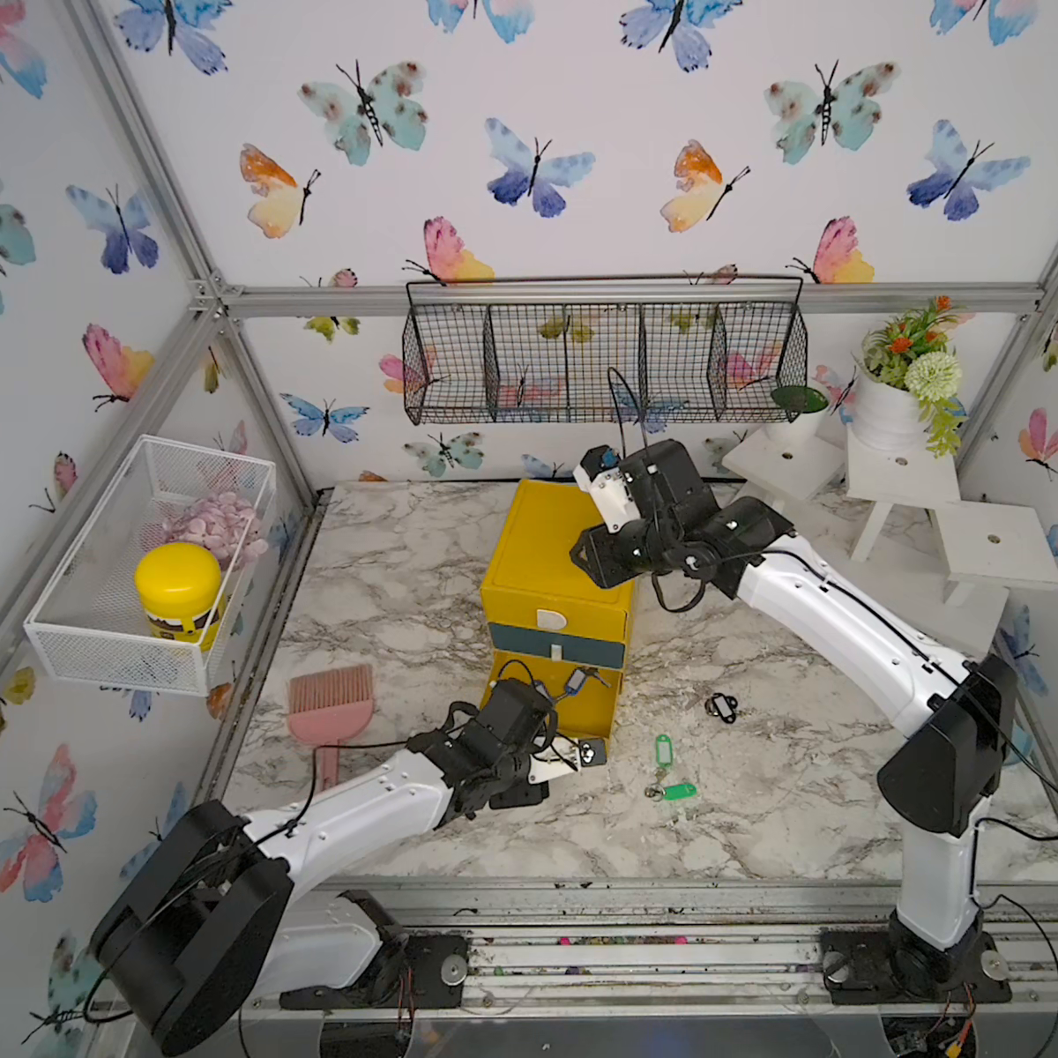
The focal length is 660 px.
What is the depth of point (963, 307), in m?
0.858
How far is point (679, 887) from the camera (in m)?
0.836
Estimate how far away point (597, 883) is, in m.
0.840
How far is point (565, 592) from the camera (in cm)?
82.3
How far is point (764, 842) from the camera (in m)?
0.849
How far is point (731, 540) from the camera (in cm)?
57.0
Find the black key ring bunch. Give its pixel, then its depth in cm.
(722, 705), 96.3 cm
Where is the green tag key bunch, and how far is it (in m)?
(665, 746), 0.928 m
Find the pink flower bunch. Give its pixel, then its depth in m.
(222, 524), 0.701 m
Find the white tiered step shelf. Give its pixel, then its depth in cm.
(953, 565), 92.9 cm
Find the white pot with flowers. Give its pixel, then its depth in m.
(909, 393), 0.863 m
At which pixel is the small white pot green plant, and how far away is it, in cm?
(799, 407), 105.7 cm
